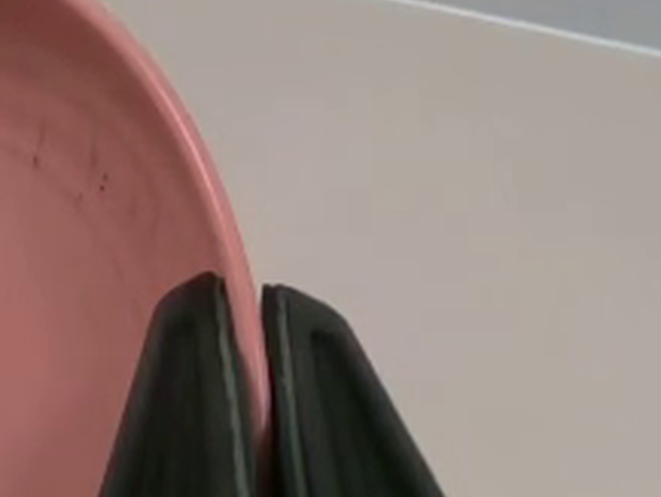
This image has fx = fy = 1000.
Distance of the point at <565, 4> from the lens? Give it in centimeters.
78.5cm
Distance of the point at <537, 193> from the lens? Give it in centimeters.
62.3cm
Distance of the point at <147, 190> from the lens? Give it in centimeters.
13.9cm
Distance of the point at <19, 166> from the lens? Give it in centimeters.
15.4cm
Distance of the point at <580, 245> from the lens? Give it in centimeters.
58.5cm
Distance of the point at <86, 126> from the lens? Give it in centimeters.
14.7cm
